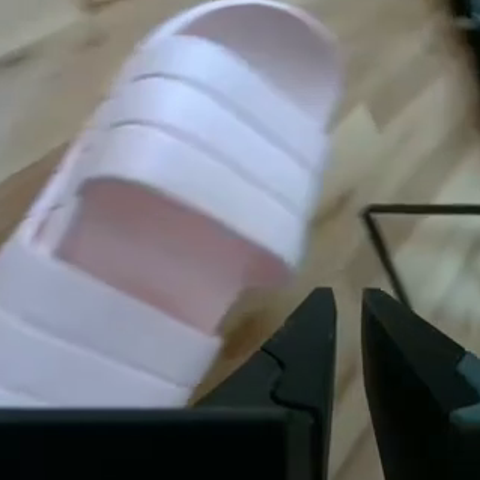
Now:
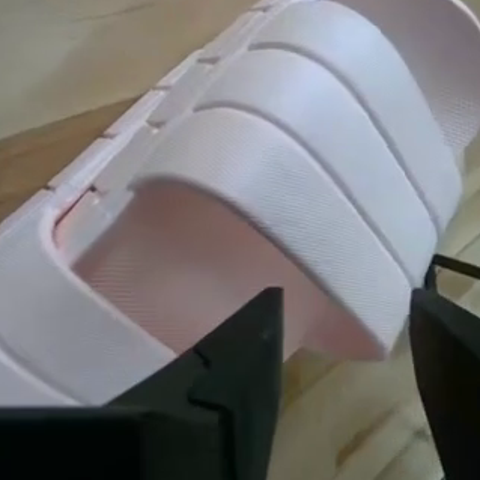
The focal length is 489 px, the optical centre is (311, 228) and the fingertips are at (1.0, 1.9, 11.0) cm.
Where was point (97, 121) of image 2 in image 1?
[47, 164]
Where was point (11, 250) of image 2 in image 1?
[9, 259]
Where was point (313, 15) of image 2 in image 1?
[164, 49]
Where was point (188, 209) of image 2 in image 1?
[122, 198]
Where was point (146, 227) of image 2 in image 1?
[97, 219]
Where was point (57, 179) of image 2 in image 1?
[30, 211]
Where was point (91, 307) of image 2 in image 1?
[76, 280]
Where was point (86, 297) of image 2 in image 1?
[69, 273]
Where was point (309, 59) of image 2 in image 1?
[170, 79]
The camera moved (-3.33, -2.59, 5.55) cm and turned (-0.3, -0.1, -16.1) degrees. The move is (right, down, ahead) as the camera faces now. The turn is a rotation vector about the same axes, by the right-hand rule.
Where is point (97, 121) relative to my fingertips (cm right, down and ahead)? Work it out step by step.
In image 1: (47, 164)
Lens distortion: small
Corrected for the turn = (47, 164) rotated by (0.3, 0.1, 16.1) degrees = (76, 91)
Parallax in y = 91 - 121 = -30 px
Pixels from centre = 91 - 228 = -137 px
Depth = (focal length × move down - pixels from centre × move ahead) / parallax = (489 × (-2.59) - (-137) × 5.55) / (-30) = (-1266.51 - (-760.35)) / (-30) = -506.16 / (-30) = 16.9 cm
Right of the camera = (x - centre x) × depth / focal length = (97 - 311) × 16.9 / 489 = -7.4 cm
Down from the camera = (y - centre y) × depth / focal length = (121 - 228) × 16.9 / 489 = -3.7 cm
From the fingertips = (right, down, depth) - fingertips = (-7.4, -3.7, 16.9) - (1.0, 1.9, 11.0) = (-8.4, -5.6, 5.9) cm
Between the fingers? no
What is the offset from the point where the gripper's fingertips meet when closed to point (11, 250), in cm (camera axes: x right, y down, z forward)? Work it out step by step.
In image 1: (9, 259)
Lens distortion: small
Corrected for the turn = (9, 259) rotated by (0.3, 0.1, 16.1) degrees = (14, 172)
Parallax in y = 172 - 250 = -78 px
Pixels from centre = 172 - 228 = -56 px
Depth = (focal length × move down - pixels from centre × move ahead) / parallax = (489 × (-2.59) - (-56) × 5.55) / (-78) = (-1266.51 - (-310.8)) / (-78) = -955.71 / (-78) = 12.3 cm
Right of the camera = (x - centre x) × depth / focal length = (11 - 311) × 12.3 / 489 = -7.5 cm
Down from the camera = (y - centre y) × depth / focal length = (250 - 228) × 12.3 / 489 = 0.6 cm
From the fingertips = (right, down, depth) - fingertips = (-7.5, 0.6, 12.3) - (1.0, 1.9, 11.0) = (-8.5, -1.3, 1.3) cm
Between the fingers? no
